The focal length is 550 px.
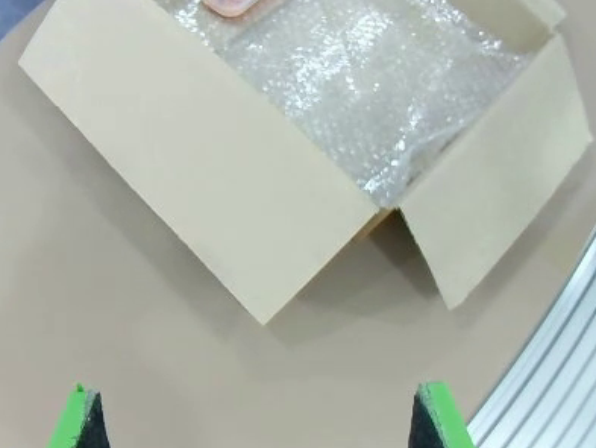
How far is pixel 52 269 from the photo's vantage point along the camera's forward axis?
1.491 ft

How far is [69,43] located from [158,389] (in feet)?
1.035

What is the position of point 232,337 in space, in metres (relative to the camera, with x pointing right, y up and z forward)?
(-0.055, -0.096, 0.457)

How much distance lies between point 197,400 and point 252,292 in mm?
108

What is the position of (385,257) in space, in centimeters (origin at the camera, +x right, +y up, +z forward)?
(7.9, -2.9, 48.8)

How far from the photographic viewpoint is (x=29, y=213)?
0.465m

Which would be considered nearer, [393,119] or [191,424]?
[191,424]

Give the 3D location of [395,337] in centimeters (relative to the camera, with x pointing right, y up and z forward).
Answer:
(8.6, -9.9, 47.1)

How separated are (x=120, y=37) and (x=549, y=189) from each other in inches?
15.90

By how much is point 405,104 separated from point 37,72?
0.347m

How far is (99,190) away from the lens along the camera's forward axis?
0.476 m

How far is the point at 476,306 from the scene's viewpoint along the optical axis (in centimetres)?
48.5

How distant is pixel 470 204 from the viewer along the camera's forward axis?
0.420 metres

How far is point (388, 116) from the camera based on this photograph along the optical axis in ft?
1.660

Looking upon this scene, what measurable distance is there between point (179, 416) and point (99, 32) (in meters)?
0.336

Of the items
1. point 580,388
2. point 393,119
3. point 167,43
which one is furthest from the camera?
point 580,388

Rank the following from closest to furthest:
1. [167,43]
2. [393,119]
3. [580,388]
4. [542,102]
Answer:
1. [167,43]
2. [542,102]
3. [393,119]
4. [580,388]

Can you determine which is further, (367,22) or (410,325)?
(367,22)

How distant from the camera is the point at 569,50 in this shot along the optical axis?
1.862 feet

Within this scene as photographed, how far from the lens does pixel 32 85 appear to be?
0.497 m

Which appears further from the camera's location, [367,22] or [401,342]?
[367,22]

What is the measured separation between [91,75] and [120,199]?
115mm

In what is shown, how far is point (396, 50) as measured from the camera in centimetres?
52.6
